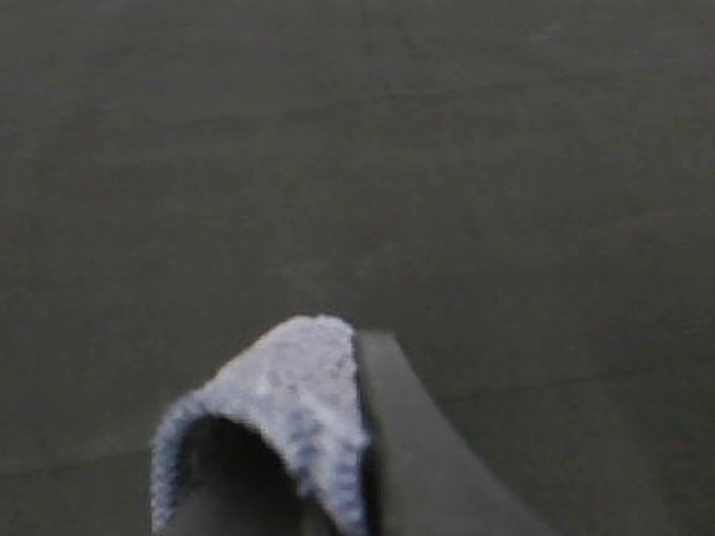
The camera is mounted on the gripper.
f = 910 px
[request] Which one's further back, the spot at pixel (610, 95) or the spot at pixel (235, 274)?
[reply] the spot at pixel (610, 95)
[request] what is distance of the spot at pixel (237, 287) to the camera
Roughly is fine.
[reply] 625 mm
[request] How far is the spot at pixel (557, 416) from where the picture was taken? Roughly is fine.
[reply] 559 mm
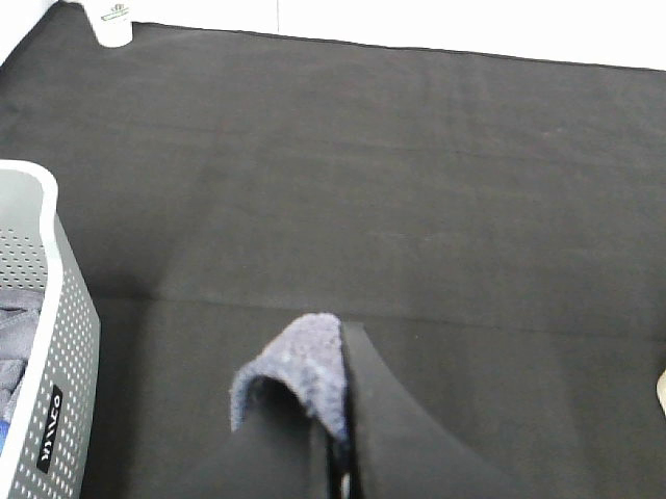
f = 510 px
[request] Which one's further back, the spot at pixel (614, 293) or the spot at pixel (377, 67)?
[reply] the spot at pixel (377, 67)
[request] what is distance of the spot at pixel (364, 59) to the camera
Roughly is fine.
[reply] 923 mm
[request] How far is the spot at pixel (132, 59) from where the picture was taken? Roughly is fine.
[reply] 874 mm
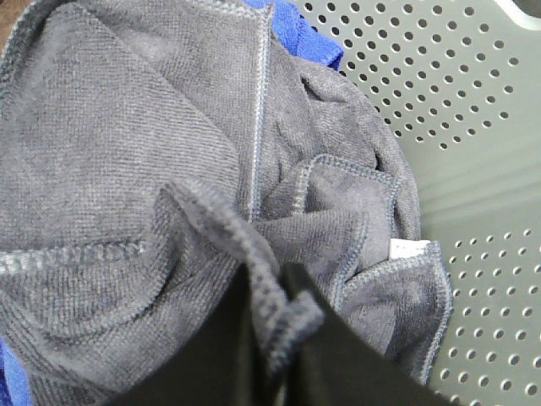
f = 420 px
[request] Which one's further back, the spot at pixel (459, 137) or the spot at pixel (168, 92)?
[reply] the spot at pixel (459, 137)
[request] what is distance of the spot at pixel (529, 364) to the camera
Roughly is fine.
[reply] 150 mm
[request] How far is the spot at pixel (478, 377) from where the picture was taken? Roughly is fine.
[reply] 165 mm
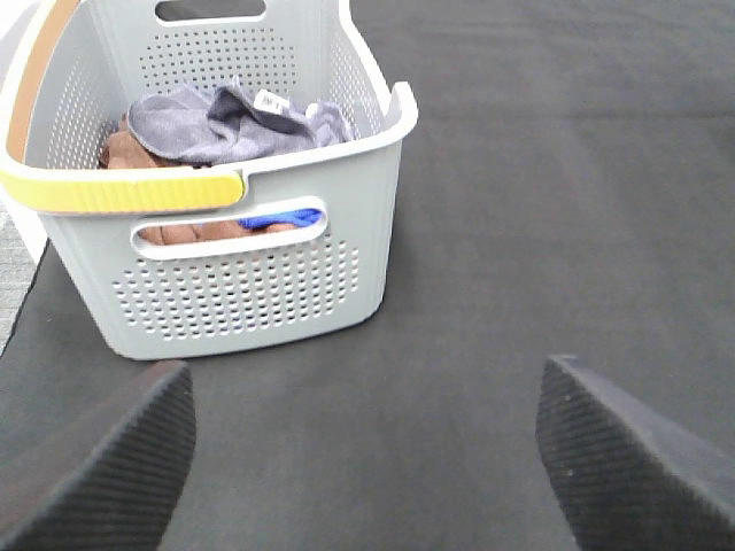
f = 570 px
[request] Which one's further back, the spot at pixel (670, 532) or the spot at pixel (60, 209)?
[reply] the spot at pixel (60, 209)
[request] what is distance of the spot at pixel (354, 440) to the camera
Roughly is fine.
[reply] 411 mm
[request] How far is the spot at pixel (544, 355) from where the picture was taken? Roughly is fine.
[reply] 468 mm
